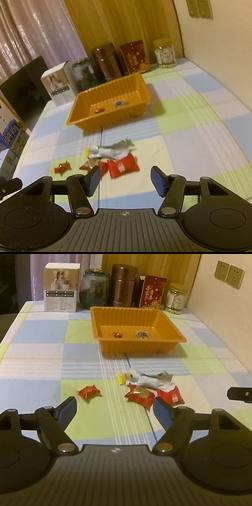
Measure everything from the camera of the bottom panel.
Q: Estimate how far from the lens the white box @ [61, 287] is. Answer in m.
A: 0.559 meters.
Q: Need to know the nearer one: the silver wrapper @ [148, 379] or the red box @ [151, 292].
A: The silver wrapper.
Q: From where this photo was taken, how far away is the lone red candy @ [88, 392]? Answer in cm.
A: 33.1 centimeters.
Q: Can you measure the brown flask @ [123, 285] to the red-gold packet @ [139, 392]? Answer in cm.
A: 47.3 centimeters.
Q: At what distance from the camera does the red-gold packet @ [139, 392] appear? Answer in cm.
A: 33.5 centimeters.
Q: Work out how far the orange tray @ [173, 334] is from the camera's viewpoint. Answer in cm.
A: 50.8 centimeters.
